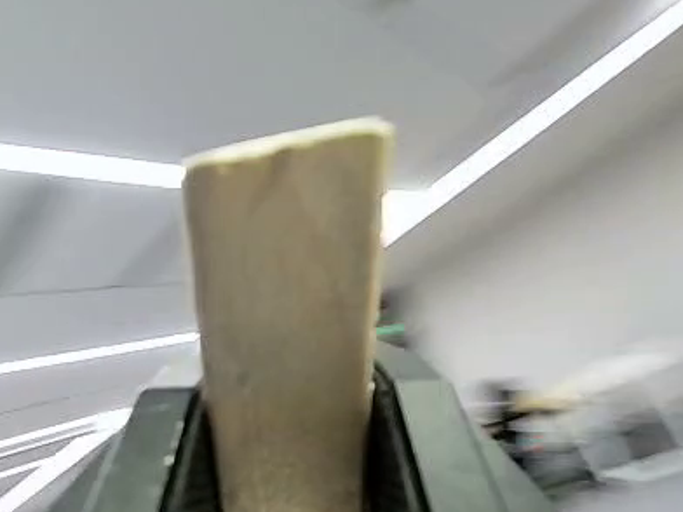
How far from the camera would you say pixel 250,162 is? 0.064 m
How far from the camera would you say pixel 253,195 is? 0.065 m
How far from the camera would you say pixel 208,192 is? 0.065 m
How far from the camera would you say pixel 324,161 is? 0.065 m
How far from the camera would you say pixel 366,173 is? 0.066 m
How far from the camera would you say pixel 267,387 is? 0.070 m
